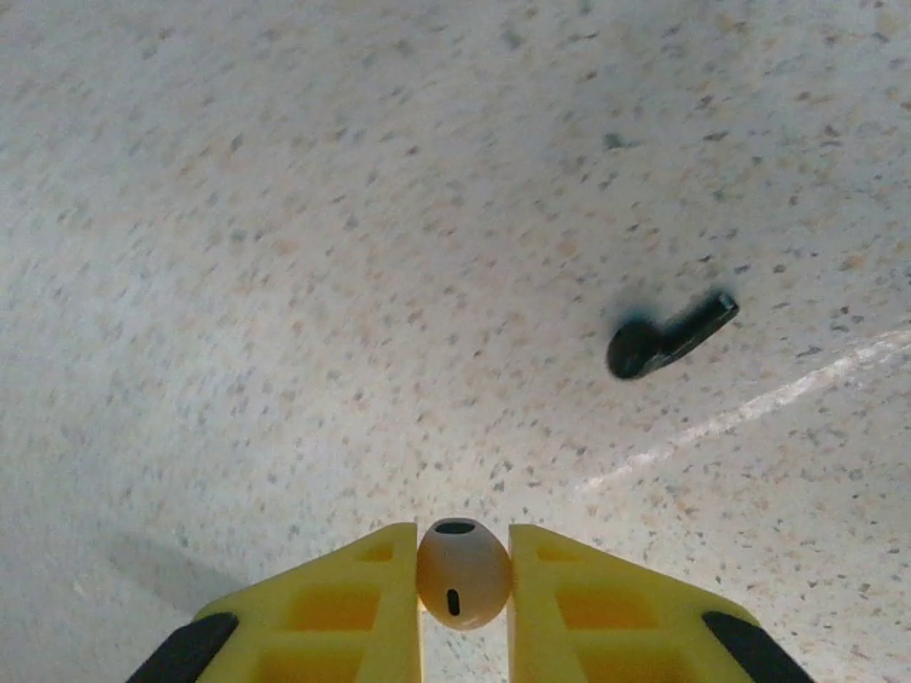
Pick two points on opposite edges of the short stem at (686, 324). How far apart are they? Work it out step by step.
Actual size ~ 3.2 cm
Opposite edges: (607, 360), (736, 303)
Size in the image = sqrt((736 - 607)**2 + (360 - 303)**2) = 141 px
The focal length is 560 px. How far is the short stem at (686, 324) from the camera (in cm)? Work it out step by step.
Distance = focal length * actual size / size in the image = 560 * 3.2 / 141 = 12.7 cm
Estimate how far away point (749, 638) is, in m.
0.058
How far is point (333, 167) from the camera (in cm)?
14.8
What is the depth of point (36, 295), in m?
0.212
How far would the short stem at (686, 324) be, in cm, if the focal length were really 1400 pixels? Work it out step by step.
Distance = focal length * actual size / size in the image = 1400 * 3.2 / 141 = 31.8 cm
